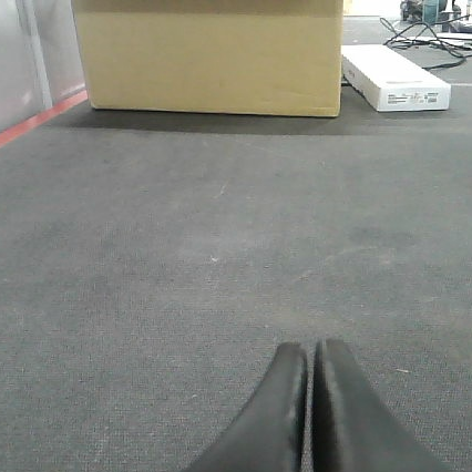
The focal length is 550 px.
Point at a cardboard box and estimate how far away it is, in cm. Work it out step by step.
Pixel: (204, 55)
Opposite edges: (82, 58), (339, 58)
Apparent span = 339 - 82 = 257 px
True span ~ 44.6 cm
Distance = focal length * true span / apparent span = 550 * 44.6 / 257 = 95.4 cm
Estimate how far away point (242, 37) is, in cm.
93.1
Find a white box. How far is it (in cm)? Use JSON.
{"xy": [390, 82], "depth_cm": 105.6}
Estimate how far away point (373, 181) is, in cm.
69.8
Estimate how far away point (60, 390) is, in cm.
34.8
